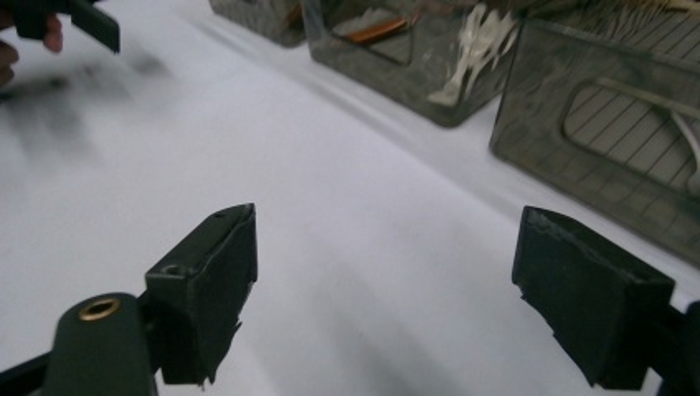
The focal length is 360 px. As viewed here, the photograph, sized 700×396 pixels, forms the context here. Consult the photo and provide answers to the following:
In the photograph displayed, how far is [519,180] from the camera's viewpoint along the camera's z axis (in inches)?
7.46

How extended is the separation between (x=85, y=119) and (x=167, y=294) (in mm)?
285

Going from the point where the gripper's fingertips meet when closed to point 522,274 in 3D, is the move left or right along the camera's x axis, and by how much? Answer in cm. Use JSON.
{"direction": "right", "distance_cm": 3.6}

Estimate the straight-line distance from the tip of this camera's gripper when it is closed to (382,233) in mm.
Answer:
65

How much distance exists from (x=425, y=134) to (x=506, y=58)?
67mm

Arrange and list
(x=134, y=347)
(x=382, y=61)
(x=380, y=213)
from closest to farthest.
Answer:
(x=134, y=347), (x=380, y=213), (x=382, y=61)

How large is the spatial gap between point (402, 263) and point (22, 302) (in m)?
0.184

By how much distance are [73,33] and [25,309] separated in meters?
0.356

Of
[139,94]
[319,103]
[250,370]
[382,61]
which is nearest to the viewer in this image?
[250,370]

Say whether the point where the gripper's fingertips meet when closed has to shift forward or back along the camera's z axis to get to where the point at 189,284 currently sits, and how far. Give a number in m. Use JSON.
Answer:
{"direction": "back", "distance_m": 0.050}

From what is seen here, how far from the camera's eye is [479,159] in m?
0.203

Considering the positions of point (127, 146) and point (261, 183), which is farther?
point (127, 146)

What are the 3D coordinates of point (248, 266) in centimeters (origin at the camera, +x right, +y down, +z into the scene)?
(-2.5, 1.7, 8.9)

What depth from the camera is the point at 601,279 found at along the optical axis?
68 mm

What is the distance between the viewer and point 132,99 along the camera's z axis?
0.946ft

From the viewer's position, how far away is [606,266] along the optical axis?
0.067 m

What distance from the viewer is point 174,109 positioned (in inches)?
10.71

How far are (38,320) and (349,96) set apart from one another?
215 mm

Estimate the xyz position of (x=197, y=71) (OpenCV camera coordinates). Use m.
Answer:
(-0.131, -0.110, 0.308)

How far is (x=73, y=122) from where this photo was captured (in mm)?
275

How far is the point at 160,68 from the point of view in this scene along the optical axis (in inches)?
12.57

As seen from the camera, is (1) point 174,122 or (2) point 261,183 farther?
(1) point 174,122

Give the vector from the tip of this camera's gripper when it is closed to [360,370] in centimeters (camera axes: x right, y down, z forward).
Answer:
(-0.4, 5.7, 2.4)

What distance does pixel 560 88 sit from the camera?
151mm

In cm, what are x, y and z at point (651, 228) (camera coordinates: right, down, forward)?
(12.9, 1.2, 15.2)

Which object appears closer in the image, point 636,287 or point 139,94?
point 636,287

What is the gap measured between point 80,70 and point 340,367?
36.7cm
